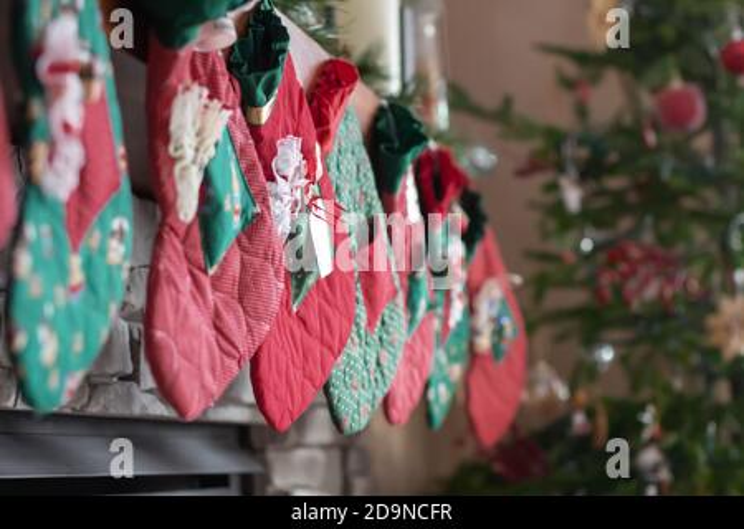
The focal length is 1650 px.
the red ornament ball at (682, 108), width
0.07 meters
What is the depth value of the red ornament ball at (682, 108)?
2.49 meters
